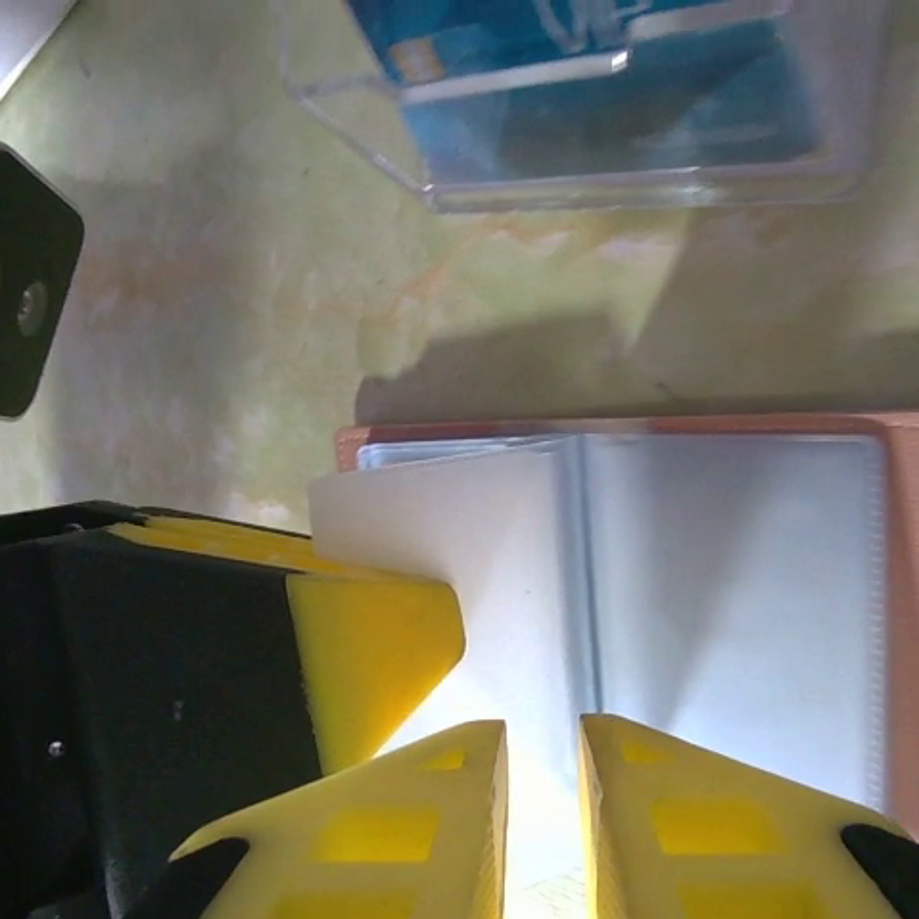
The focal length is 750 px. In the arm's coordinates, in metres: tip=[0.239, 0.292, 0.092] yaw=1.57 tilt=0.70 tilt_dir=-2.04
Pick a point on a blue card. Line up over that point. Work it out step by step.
Blue card: at (620, 77)
Going straight down, the gripper lands at: (748, 606)
Offset right in the image ≈ -0.018 m
Offset up in the image ≈ 0.098 m
Image right, in the arm's axes = (cos(yaw), sin(yaw)) = (cos(1.57), sin(1.57)) = (0.001, 1.000)
Image up, in the arm's axes = (-sin(yaw), cos(yaw)) = (-1.000, 0.001)
Move = offset right · image right + offset up · image up = -0.018 · (0.001, 1.000) + 0.098 · (-1.000, 0.001) = (-0.098, -0.018) m
Target = tip + move = (0.239, 0.292) + (-0.098, -0.018) = (0.141, 0.274) m
Distance to move = √((-0.098)² + (-0.018)²) = 0.100 m
Already lined up (within 0.02 m)? 0.100 ≥ 0.02, so no
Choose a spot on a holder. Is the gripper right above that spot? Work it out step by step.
Holder: at (908, 576)
Going straight down, the gripper lands at: (748, 606)
Offset right in the image ≈ 0.027 m
Offset up in the image ≈ 0.009 m
Image right, in the arm's axes = (cos(yaw), sin(yaw)) = (cos(1.57), sin(1.57)) = (0.001, 1.000)
Image up, in the arm's axes = (-sin(yaw), cos(yaw)) = (-1.000, 0.001)
Move = offset right · image right + offset up · image up = 0.027 · (0.001, 1.000) + 0.009 · (-1.000, 0.001) = (-0.009, 0.027) m
Target = tip + move = (0.239, 0.292) + (-0.009, 0.027) = (0.230, 0.319) m
Distance to move = √((-0.009)² + 0.027²) = 0.028 m
Lined up (within 0.02 m)? 0.028 ≥ 0.02, so no
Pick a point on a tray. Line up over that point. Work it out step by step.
Tray: at (639, 188)
Going straight down, the gripper lands at: (748, 606)
Offset right in the image ≈ -0.028 m
Offset up in the image ≈ 0.084 m
Image right, in the arm's axes = (cos(yaw), sin(yaw)) = (cos(1.57), sin(1.57)) = (0.001, 1.000)
Image up, in the arm's axes = (-sin(yaw), cos(yaw)) = (-1.000, 0.001)
Move = offset right · image right + offset up · image up = -0.028 · (0.001, 1.000) + 0.084 · (-1.000, 0.001) = (-0.084, -0.028) m
Target = tip + move = (0.239, 0.292) + (-0.084, -0.028) = (0.155, 0.264) m
Distance to move = √((-0.084)² + (-0.028)²) = 0.089 m
Already lined up (within 0.02 m)? 0.089 ≥ 0.02, so no
